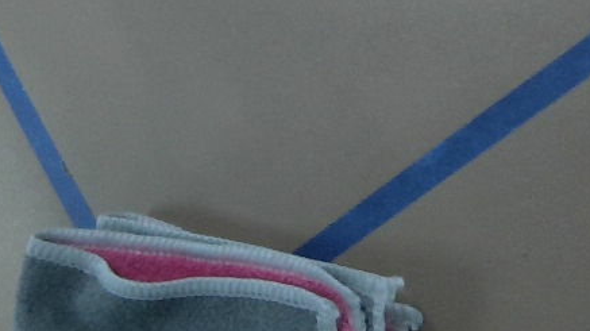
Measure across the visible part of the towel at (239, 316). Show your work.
True size ≈ 13.2 cm
Edges: (16, 316), (420, 316)
Size in pixels = 420 - 16 = 404 px
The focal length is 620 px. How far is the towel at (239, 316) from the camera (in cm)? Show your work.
Depth = focal length * true size / size in pixels = 620 * 13.2 / 404 = 20.3 cm
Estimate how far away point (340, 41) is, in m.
0.21
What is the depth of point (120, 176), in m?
0.24
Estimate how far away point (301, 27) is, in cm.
21.8
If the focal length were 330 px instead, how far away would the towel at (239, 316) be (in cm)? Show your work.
Depth = focal length * true size / size in pixels = 330 * 13.2 / 404 = 10.8 cm
